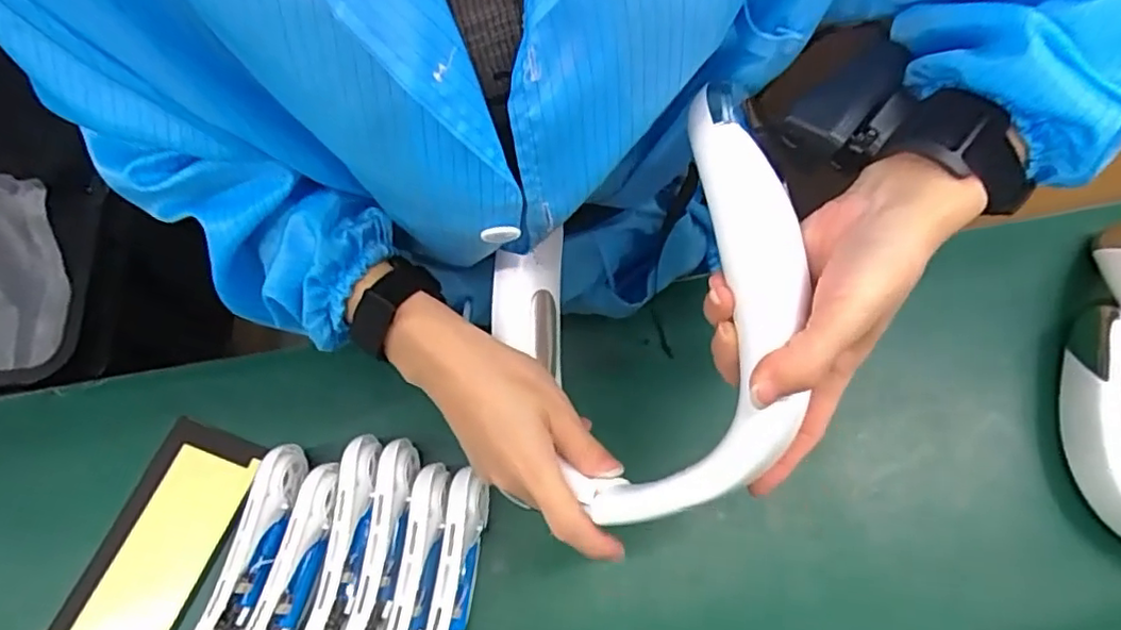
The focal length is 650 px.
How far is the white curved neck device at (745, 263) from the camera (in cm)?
35.1
